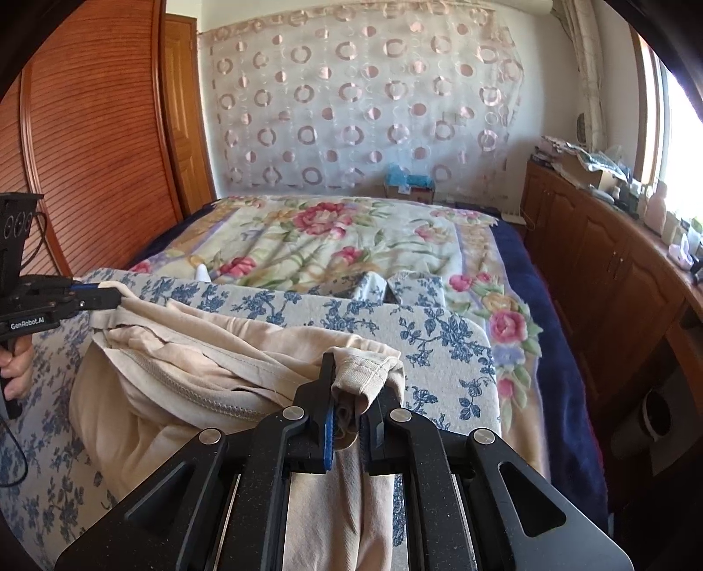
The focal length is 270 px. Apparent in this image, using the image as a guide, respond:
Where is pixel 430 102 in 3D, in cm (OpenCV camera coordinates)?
(56.2, -121.8, 138.0)

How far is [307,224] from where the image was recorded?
1040 mm

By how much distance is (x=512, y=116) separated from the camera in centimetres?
124.5

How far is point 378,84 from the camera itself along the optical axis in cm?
137.6

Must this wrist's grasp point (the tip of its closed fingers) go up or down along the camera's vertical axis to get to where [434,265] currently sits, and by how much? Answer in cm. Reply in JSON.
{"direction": "up", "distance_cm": 11.7}

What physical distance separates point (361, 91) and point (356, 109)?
0.437 ft

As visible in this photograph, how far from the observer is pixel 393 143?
1623mm

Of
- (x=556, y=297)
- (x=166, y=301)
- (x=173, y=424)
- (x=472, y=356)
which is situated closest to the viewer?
(x=173, y=424)

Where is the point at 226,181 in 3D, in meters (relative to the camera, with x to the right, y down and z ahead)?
(-0.988, -0.928, 2.011)

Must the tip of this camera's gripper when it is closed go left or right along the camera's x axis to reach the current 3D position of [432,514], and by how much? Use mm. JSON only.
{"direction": "right", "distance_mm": 17}

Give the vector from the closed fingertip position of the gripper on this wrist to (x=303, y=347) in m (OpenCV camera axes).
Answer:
(-0.029, 0.003, 0.057)

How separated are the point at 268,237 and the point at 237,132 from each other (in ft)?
4.556

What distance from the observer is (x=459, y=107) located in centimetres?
133.3

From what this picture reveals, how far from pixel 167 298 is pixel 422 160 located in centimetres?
179.2

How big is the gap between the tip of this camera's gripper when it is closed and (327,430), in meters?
0.057

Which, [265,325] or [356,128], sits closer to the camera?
[265,325]

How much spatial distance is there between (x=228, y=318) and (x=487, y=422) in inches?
8.77

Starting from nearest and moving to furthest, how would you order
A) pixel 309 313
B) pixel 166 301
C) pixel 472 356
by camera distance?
pixel 472 356 → pixel 309 313 → pixel 166 301

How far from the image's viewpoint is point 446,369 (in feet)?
0.645

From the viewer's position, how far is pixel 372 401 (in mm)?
84

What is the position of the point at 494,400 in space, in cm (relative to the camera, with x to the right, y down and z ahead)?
(11.2, 8.1, 16.8)

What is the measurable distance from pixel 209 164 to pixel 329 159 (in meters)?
1.039

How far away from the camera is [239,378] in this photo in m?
0.118

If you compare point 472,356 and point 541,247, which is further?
point 541,247

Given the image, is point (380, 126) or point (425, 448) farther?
point (380, 126)

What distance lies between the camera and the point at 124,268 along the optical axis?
2.814 feet

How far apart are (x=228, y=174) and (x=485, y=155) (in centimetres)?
197.5
